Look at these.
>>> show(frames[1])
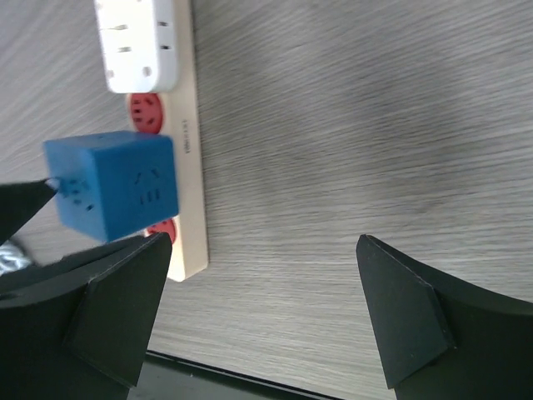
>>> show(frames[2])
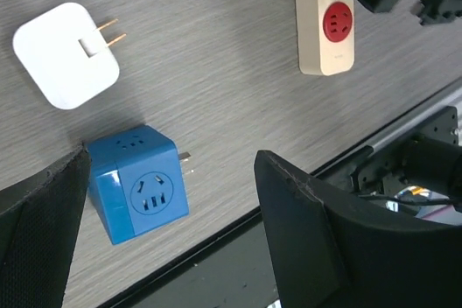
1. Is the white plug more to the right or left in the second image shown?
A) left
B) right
A)
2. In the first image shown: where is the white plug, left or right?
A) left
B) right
A)
